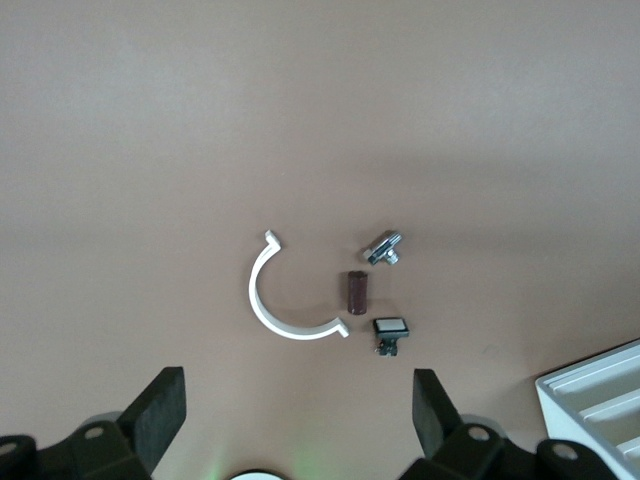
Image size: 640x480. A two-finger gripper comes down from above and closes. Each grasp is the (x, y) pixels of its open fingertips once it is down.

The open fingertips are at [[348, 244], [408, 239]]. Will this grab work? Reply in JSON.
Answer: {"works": false, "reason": "slips"}

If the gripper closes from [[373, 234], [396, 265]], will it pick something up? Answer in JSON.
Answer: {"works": true}

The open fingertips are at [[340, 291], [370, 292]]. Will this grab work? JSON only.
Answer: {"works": true}

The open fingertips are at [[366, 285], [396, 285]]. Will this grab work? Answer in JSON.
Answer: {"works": false, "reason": "finger_hits_object"}

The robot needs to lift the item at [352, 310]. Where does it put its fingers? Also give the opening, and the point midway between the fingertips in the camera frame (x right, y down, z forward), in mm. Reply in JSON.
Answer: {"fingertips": [[340, 291], [371, 290]], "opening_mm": 48, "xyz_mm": [50, 71, 589]}

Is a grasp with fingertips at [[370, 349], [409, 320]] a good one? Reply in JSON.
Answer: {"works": true}

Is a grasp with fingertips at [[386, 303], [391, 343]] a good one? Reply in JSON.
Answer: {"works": false, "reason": "finger_hits_object"}

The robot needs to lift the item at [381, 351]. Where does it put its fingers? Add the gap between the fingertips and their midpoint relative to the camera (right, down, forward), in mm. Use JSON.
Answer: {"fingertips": [[368, 344], [412, 325]], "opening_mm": 76, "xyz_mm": [107, 144, 615]}

